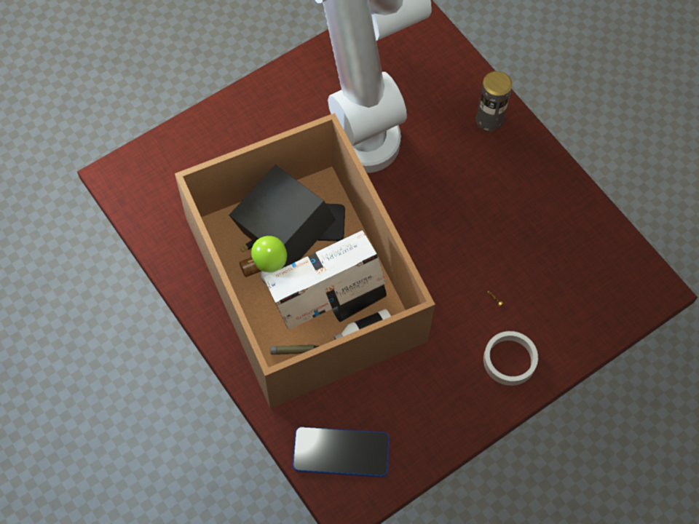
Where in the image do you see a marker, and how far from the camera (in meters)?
(291,349), 2.035 meters

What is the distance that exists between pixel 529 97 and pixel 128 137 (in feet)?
3.515

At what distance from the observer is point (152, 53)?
3188 mm

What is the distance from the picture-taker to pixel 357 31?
1.955 metres

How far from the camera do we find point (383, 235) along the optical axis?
2.024 m

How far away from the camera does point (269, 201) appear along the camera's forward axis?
2.049 m

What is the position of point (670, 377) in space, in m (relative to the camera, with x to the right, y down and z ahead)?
(0.772, 0.277, 2.813)

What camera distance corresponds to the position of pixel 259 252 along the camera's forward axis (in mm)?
1946

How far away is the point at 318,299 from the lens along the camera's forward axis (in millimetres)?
1965

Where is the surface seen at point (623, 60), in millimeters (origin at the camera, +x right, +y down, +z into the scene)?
(748, -551, 3196)

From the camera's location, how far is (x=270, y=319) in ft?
6.804

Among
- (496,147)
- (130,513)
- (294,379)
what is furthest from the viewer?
(130,513)

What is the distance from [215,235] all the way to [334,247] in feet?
0.908

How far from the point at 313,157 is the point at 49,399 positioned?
40.79 inches

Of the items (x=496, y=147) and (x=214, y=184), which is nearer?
(x=214, y=184)

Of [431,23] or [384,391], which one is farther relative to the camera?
[431,23]

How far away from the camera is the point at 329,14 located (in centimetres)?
194.3

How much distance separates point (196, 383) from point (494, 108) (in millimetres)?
1060
